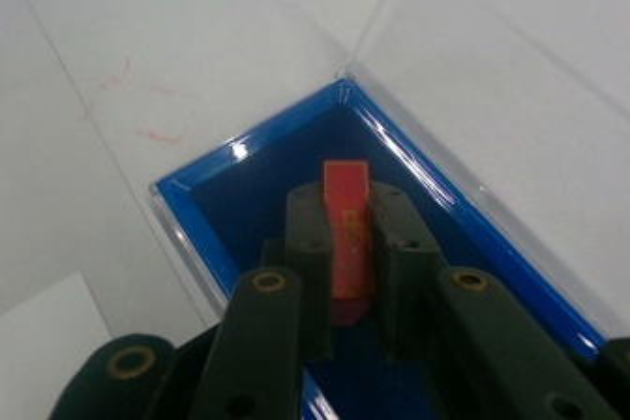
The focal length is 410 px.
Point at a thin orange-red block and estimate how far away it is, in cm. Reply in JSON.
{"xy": [347, 242], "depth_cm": 9.2}
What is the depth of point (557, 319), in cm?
11.9
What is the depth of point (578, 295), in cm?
14.0
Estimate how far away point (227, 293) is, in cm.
12.1
